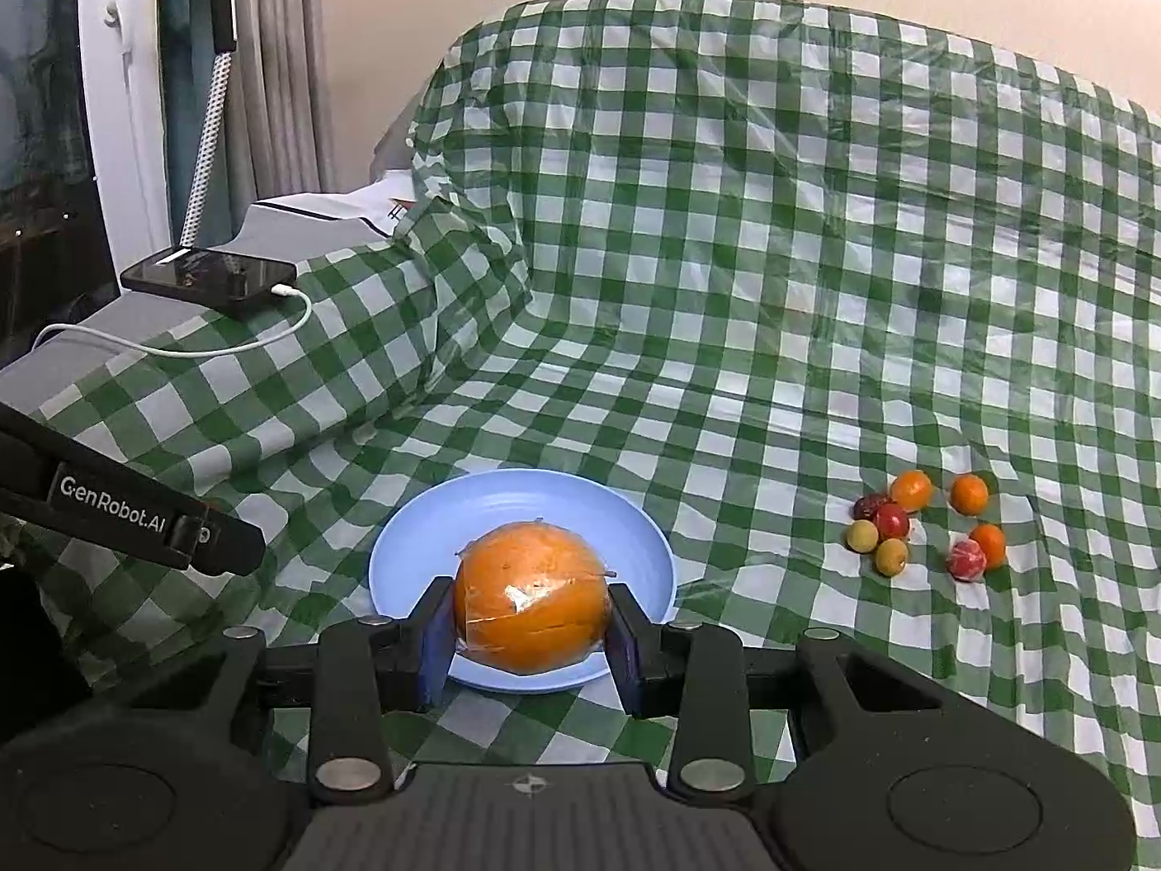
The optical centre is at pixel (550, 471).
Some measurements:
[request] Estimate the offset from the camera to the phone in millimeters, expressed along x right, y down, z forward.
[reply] [-258, -136, 429]
